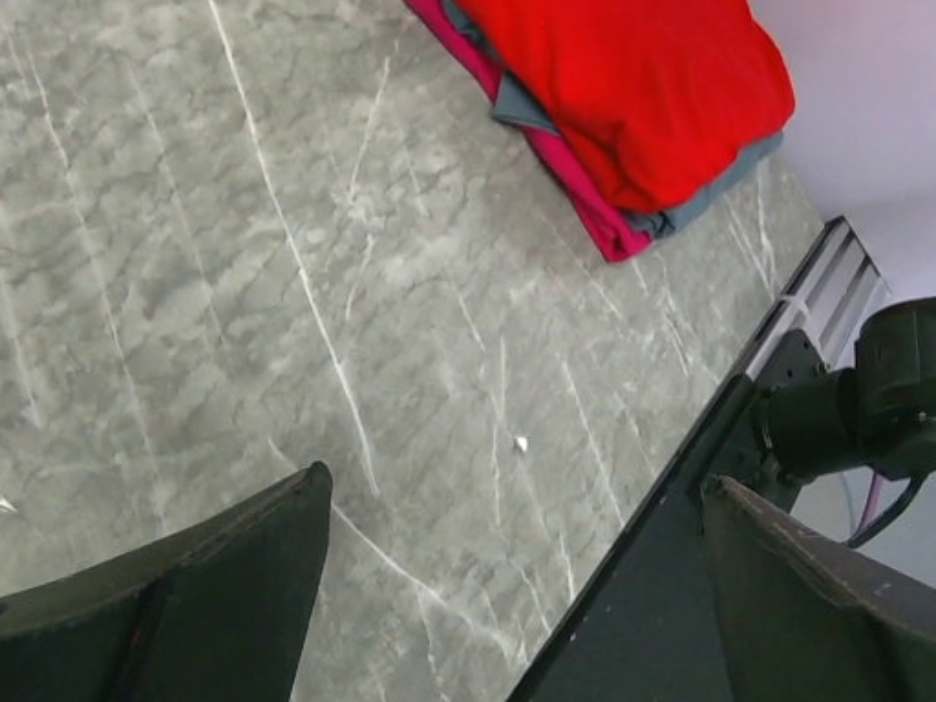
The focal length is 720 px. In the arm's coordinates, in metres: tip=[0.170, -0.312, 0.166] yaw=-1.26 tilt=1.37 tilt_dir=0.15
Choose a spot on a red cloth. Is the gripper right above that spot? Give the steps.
Red cloth: at (646, 55)
Going straight down, the gripper lands at: (263, 583)
Gap right in the picture: about 0.144 m
Gap up in the picture: about 0.316 m
Picture right, in the arm's axes = (cos(yaw), sin(yaw)) = (cos(-1.26), sin(-1.26)) = (0.306, -0.952)
Picture up, in the arm's axes = (-sin(yaw), cos(yaw)) = (0.952, 0.306)
Move = gap right * picture right + gap up * picture up = 0.144 * (0.306, -0.952) + 0.316 * (0.952, 0.306) = (0.345, -0.040) m
Target = tip + move = (0.170, -0.312) + (0.345, -0.040) = (0.515, -0.352) m
Length of the move = sqrt(0.345^2 + (-0.040)^2) = 0.347 m
Lined up (within 0.02 m)? 0.347 >= 0.02, so no
